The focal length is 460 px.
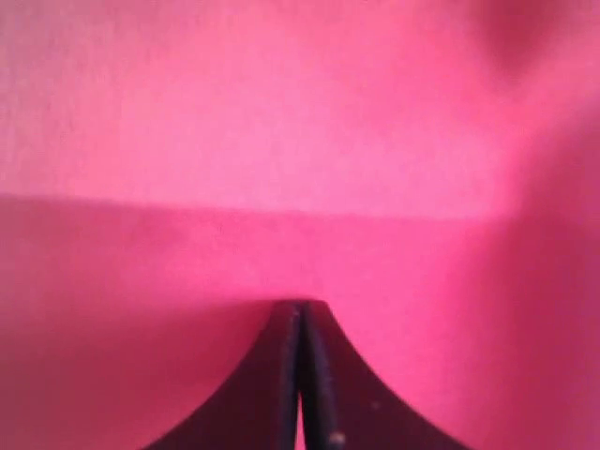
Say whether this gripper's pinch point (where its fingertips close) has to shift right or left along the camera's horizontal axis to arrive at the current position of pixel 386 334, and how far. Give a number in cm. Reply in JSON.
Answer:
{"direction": "right", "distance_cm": 2.1}

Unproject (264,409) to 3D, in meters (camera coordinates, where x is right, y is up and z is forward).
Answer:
(-0.005, -0.031, 0.070)

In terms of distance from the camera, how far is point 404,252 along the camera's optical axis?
0.376 ft

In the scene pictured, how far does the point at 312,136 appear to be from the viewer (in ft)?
0.347

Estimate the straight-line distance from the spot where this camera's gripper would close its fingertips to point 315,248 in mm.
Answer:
25

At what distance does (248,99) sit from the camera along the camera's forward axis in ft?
0.336

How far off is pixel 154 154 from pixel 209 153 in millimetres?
12

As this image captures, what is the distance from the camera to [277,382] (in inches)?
3.11

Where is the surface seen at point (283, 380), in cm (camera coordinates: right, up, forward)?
(-0.3, -3.0, 8.0)

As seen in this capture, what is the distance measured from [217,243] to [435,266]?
0.055m

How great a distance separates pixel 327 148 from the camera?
0.351 ft

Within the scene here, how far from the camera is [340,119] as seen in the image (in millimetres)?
106

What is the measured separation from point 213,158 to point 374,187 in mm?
38

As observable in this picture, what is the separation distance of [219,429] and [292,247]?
52 mm

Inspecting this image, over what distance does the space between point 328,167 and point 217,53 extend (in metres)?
0.035

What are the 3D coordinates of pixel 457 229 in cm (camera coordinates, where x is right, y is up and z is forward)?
(4.0, -0.5, 11.5)

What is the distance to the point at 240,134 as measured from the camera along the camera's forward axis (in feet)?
0.340

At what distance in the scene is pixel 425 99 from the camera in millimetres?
107

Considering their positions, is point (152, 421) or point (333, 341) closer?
point (333, 341)

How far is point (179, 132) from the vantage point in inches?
4.00

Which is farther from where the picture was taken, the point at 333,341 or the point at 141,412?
the point at 141,412

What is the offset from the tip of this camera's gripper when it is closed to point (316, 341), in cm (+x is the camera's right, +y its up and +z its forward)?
(0.2, 0.7, -2.7)

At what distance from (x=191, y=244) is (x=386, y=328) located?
53 millimetres

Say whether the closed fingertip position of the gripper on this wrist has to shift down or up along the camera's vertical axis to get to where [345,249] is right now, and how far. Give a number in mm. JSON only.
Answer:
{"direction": "up", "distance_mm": 23}
